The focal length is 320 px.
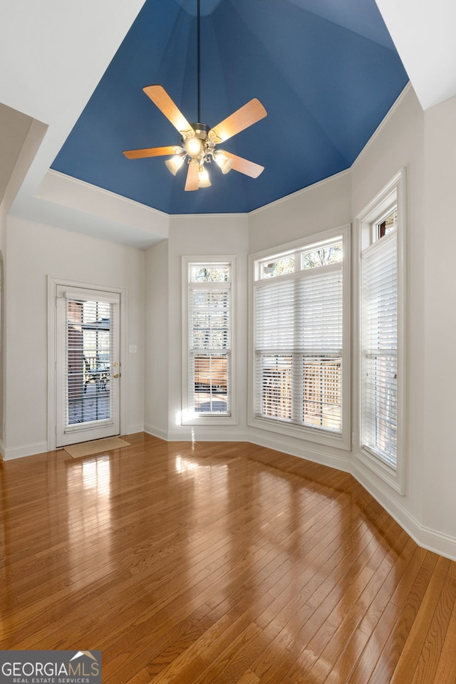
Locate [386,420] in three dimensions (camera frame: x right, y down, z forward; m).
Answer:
(1.41, 0.70, 2.83)

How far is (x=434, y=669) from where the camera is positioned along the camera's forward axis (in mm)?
1409

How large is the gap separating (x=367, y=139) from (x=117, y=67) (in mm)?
2483

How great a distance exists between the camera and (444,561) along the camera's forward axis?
2.08 meters

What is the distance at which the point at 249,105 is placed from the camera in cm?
205

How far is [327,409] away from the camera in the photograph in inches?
147

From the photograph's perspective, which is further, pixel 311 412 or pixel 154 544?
pixel 311 412

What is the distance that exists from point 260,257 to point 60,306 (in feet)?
9.36

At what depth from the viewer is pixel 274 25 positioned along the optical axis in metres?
2.65

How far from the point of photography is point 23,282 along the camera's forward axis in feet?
13.4

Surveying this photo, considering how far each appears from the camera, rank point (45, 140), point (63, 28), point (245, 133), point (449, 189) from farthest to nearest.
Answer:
point (245, 133), point (45, 140), point (449, 189), point (63, 28)

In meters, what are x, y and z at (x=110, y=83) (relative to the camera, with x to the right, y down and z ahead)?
(-1.15, -2.54, 3.11)

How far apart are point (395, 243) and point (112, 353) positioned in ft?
13.3

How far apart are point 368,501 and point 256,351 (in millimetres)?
2260

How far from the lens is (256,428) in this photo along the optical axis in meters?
4.51

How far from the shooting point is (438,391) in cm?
219

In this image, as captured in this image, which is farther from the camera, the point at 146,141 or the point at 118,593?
the point at 146,141

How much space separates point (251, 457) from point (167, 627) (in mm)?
2463

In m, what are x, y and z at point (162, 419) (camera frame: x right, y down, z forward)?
(-1.00, 1.18, 4.85)

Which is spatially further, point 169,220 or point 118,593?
point 169,220

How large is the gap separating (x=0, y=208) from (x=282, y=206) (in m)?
3.83

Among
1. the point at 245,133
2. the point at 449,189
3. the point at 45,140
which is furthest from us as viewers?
the point at 245,133

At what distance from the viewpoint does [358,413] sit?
3309 mm
